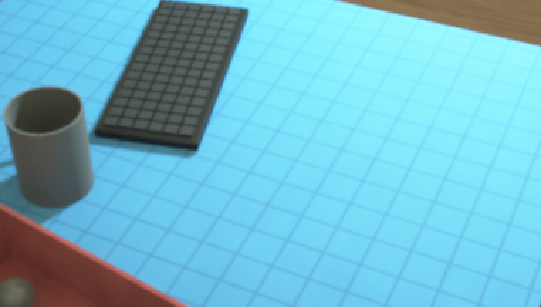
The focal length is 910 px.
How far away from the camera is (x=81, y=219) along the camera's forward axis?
1.00 metres

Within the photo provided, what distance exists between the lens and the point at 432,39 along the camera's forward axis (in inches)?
50.30

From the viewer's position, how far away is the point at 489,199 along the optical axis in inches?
41.04

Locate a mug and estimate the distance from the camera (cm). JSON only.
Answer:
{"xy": [51, 155], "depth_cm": 96.5}

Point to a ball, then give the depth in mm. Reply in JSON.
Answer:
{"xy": [14, 297], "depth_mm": 866}

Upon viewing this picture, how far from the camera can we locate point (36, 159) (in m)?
0.97
